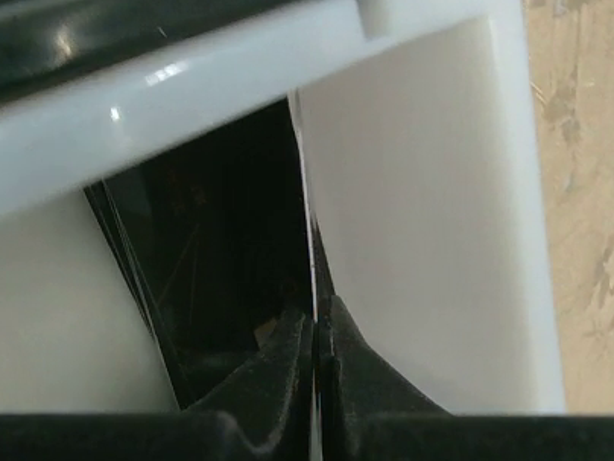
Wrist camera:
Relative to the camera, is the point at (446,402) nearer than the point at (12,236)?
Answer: No.
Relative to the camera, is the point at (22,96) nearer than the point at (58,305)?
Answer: Yes.
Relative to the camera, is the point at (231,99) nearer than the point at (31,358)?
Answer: Yes.
